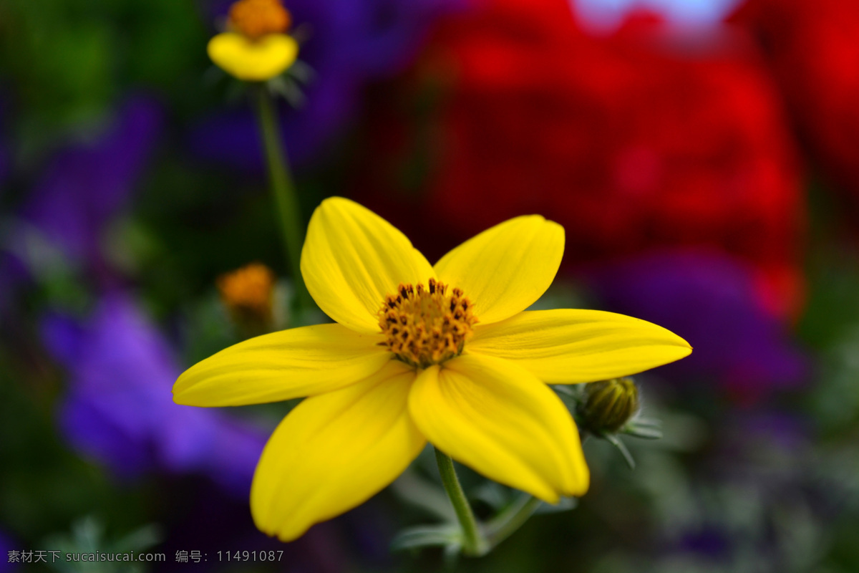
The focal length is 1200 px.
Depth comparison of the flower disc florets located at (426, 323) and the green stem located at (283, 193): the farther is the green stem.
Depth comparison of the yellow petal located at (578, 344) and the blue blurred flower located at (142, 402): the farther is the blue blurred flower.
Depth comparison of the point at (110, 334) and the point at (574, 175): the farther is the point at (574, 175).
Straight-line distance, the yellow petal located at (578, 344) to the flower disc florets located at (426, 323): 1.2 cm.
From the lens, the point at (683, 315) is about 17.5 cm away.
The estimated depth of the point at (519, 3) from the camera is 19.3 cm.
